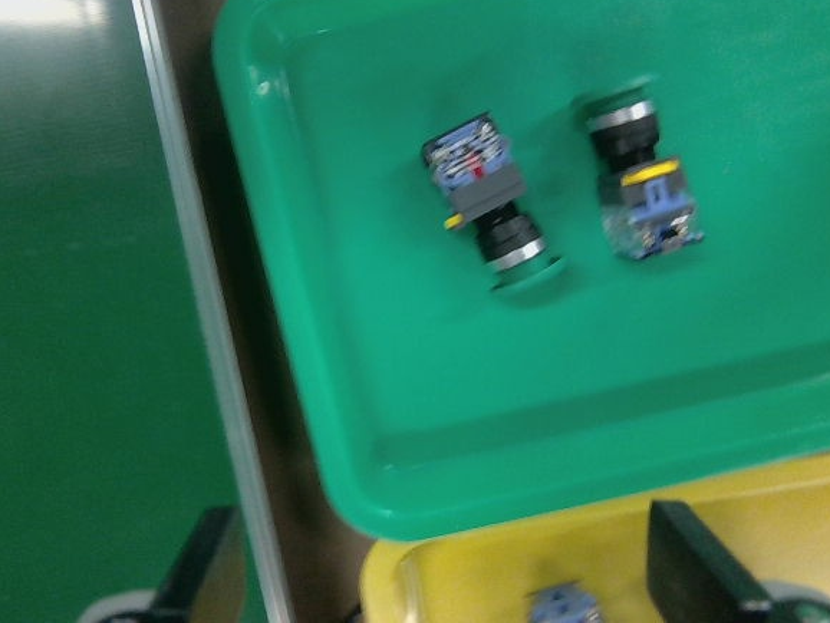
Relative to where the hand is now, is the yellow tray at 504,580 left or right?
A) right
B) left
A
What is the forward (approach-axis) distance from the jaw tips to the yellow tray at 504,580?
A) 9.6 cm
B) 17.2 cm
B
